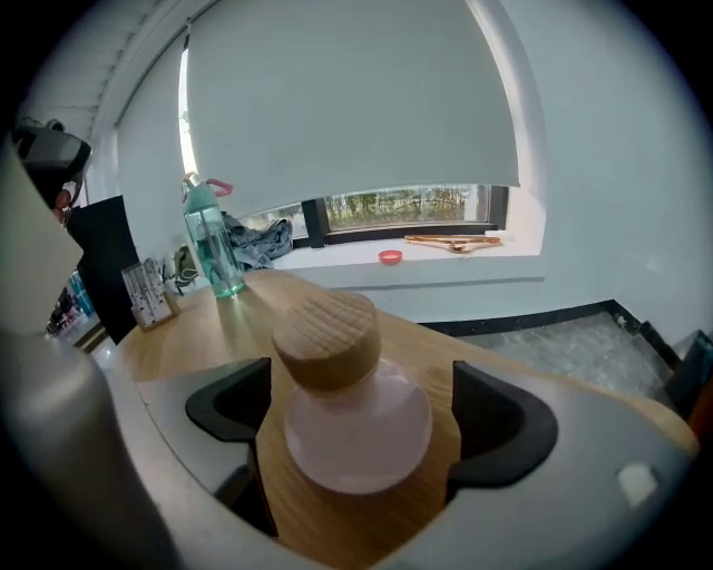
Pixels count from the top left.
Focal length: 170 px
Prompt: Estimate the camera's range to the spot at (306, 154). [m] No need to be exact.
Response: 0.59

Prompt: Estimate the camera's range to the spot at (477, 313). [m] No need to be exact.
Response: 0.62

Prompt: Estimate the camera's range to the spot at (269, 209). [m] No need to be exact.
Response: 0.77

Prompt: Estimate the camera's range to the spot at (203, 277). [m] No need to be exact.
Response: 0.74

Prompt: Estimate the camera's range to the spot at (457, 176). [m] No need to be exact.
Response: 0.51

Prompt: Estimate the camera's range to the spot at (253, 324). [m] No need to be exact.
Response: 0.23

